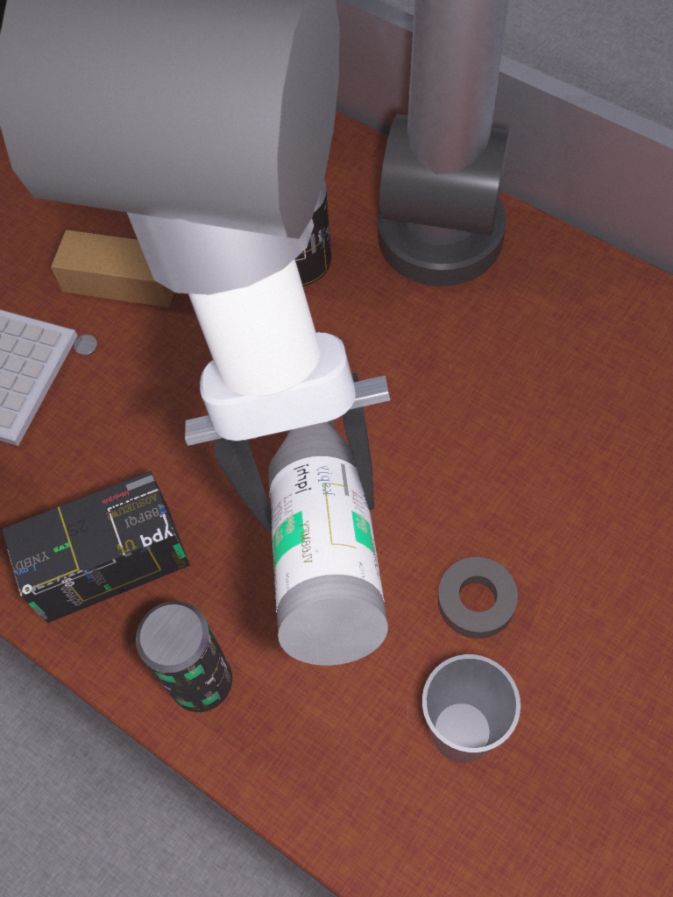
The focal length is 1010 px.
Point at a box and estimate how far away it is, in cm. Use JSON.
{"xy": [95, 547], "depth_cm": 82.5}
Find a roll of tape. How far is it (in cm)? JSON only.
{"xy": [484, 576], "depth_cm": 85.6}
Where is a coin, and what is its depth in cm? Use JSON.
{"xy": [85, 344], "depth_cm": 100.2}
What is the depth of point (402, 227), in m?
1.01
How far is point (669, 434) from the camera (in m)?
0.93
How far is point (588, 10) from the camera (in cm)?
246.7
